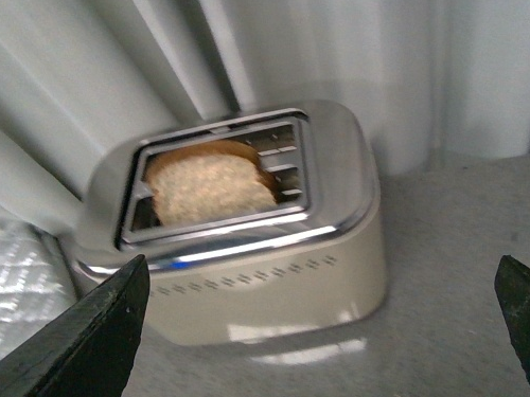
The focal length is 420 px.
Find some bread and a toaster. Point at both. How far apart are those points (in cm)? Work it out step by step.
Bread: at (212, 180), depth ≈ 32.7 cm
Toaster: at (295, 267), depth ≈ 31.7 cm
Offset in the image plane ≈ 9.1 cm
Depth offset = 32.7 - 31.7 = 1.0 cm
Total distance = √(offset in the image plane² + depth offset²) = √(9.1² + 1.0²) = 9.2 cm
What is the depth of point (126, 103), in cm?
43.5
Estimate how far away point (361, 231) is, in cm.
30.4
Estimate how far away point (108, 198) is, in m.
0.36
